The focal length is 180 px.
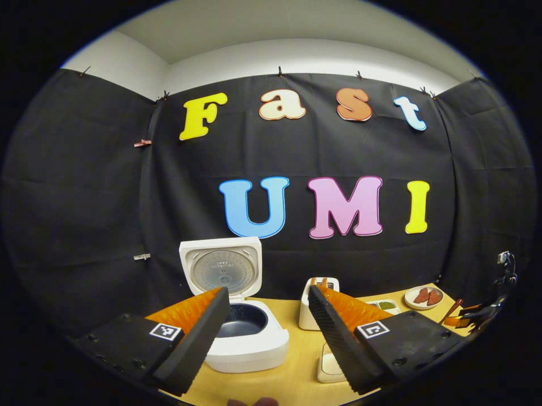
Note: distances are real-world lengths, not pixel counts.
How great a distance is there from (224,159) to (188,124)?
35.6 cm

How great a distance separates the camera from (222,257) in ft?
1.571

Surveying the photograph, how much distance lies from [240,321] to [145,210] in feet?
2.654

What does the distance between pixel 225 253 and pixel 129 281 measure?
0.719 m

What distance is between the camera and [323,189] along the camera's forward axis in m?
0.766

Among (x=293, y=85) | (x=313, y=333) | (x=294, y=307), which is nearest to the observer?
(x=313, y=333)

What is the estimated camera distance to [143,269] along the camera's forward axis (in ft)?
2.510

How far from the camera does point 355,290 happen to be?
73.0 cm

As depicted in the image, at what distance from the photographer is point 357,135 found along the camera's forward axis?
2.405ft

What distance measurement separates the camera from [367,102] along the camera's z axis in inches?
27.86

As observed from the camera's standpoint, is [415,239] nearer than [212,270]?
No

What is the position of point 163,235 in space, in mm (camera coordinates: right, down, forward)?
(-592, 203, 857)

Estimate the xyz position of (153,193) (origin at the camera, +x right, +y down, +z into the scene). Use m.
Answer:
(-0.660, -0.062, 0.862)

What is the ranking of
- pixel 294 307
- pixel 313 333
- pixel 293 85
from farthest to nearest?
pixel 293 85 > pixel 294 307 > pixel 313 333

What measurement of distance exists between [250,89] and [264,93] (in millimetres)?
86

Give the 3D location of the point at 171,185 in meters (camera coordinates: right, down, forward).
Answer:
(-0.529, -0.110, 0.855)

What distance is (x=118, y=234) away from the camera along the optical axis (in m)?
0.663

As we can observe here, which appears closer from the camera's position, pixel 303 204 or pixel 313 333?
pixel 313 333

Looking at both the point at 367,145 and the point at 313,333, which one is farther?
the point at 367,145

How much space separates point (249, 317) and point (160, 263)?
2.202ft

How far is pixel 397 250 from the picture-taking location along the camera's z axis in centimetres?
69.3

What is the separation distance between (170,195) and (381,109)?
48.87 inches

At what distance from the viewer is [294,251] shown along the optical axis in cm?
79.0
